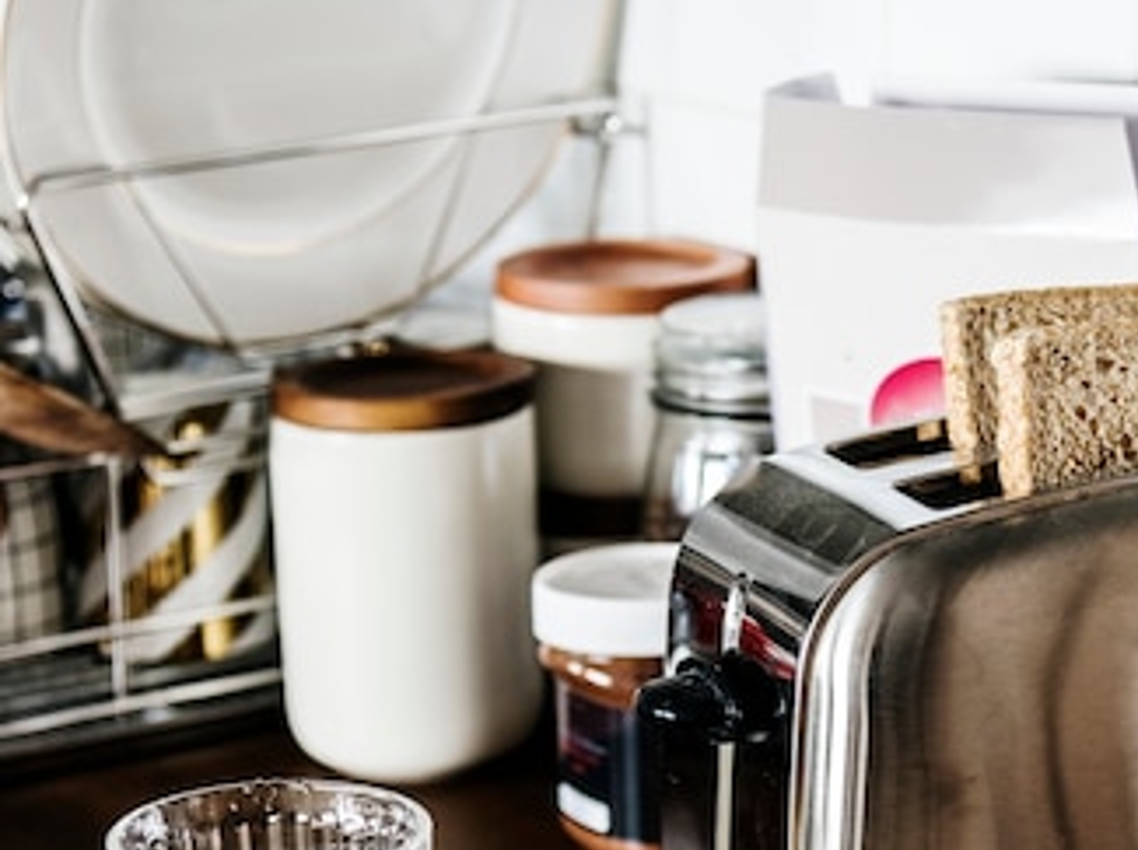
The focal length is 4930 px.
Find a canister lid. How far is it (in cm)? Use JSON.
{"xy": [404, 390], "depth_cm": 154.7}
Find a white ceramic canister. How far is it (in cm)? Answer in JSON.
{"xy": [407, 557], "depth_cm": 153.3}
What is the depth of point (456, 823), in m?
1.520
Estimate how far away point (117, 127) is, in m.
1.572
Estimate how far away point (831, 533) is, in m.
1.238
